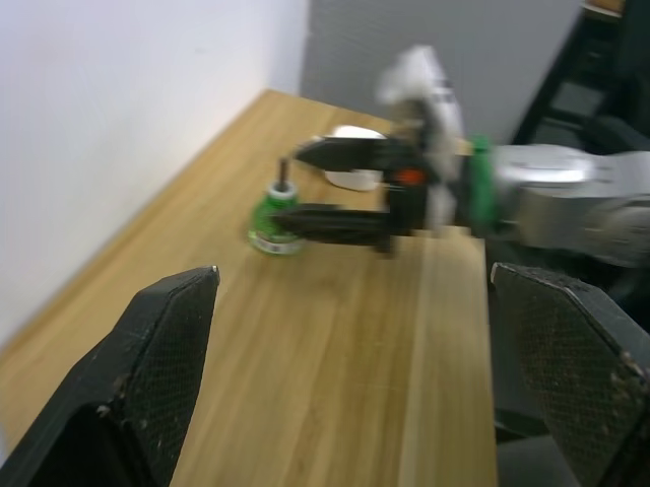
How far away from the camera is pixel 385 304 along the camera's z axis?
277 mm

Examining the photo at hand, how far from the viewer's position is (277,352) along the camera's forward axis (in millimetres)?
240

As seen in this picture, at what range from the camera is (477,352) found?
0.857 ft

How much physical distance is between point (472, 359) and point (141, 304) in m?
0.232

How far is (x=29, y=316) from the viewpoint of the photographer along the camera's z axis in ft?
0.779

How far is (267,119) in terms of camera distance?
1.476 ft

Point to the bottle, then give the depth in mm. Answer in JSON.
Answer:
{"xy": [274, 218], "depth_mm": 279}

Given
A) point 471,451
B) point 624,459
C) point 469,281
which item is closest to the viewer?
point 624,459

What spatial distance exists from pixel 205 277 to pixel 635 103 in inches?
40.97

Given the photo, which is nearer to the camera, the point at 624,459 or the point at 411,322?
the point at 624,459

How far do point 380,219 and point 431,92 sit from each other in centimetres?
8.2

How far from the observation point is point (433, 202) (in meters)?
0.249

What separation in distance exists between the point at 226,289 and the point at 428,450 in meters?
0.155

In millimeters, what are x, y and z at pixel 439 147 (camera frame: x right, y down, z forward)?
(67, -55, 231)

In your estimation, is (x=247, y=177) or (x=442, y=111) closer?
(x=442, y=111)

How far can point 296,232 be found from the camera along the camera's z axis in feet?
0.905

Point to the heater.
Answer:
(349, 174)

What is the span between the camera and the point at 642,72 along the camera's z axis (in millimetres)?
826

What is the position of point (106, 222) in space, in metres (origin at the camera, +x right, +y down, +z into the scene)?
(-0.166, -0.015, 0.304)
